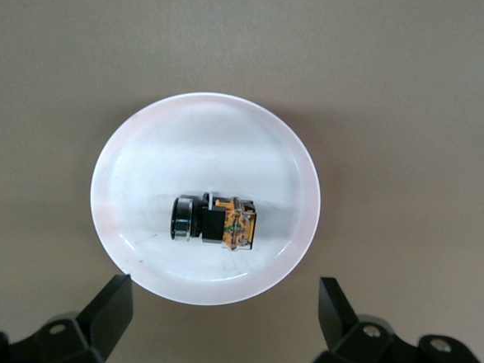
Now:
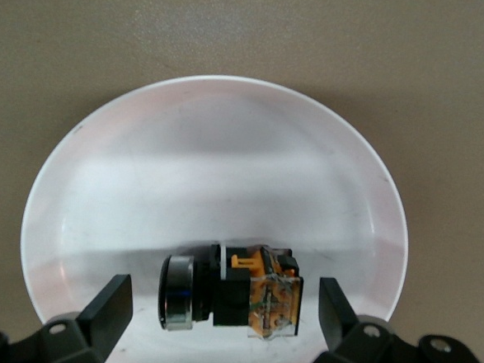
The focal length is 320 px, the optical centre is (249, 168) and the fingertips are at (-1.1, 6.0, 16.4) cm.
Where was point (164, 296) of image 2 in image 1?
[174, 219]
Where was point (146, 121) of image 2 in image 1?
[171, 117]
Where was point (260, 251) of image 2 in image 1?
[233, 199]
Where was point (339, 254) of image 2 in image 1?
[282, 206]
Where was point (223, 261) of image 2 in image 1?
[210, 201]
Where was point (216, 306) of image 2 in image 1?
[204, 227]
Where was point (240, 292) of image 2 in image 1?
[219, 219]
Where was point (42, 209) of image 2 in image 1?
[105, 163]
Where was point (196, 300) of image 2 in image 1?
[193, 223]
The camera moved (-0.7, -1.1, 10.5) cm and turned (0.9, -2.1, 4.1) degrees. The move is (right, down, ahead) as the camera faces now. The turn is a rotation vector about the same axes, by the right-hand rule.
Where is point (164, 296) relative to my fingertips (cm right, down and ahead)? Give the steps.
Same point in image 1: (174, 219)
Lens distortion: small
Without the rotation = (174, 219) rotated by (-0.9, 2.1, -4.1) degrees = (190, 229)
Disparity in y = 229 - 296 = -67 px
Pixels from centre = 229 - 168 = 61 px
Depth = (focal length · move down - pixels from centre · move ahead) / disparity = (320 · (-1.1) - 61 · 10.5) / (-67) = (-352 - 640.5) / (-67) = -992.5 / (-67) = 14.8 cm
Right of the camera = (x - centre x) · depth / focal length = (164 - 249) · 14.8 / 320 = -3.9 cm
Down from the camera = (y - centre y) · depth / focal length = (296 - 168) · 14.8 / 320 = 5.9 cm
From the fingertips = (right, down, depth) - fingertips = (-3.9, 5.9, 14.8) - (-1.1, 6.0, 16.4) = (-2.8, -0.1, -1.6) cm
Between the fingers? maybe
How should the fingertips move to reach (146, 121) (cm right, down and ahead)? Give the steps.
Same point in image 1: (171, 117)
Lens distortion: small
Without the rotation = (171, 117) rotated by (-0.9, 2.1, -4.1) degrees = (180, 128)
Disparity in x = 180 - 146 = 34 px
Pixels from centre = 180 - 249 = -69 px
Depth = (focal length · move right - pixels from centre · move ahead) / disparity = (320 · (-0.7) - (-69) · 10.5) / 34 = (-224 - (-724.5)) / 34 = 500.5 / 34 = 14.7 cm
Right of the camera = (x - centre x) · depth / focal length = (146 - 249) · 14.7 / 320 = -4.7 cm
Down from the camera = (y - centre y) · depth / focal length = (121 - 168) · 14.7 / 320 = -2.2 cm
From the fingertips = (right, down, depth) - fingertips = (-4.7, -2.2, 14.7) - (-1.1, 6.0, 16.4) = (-3.6, -8.2, -1.7) cm
Between the fingers? no
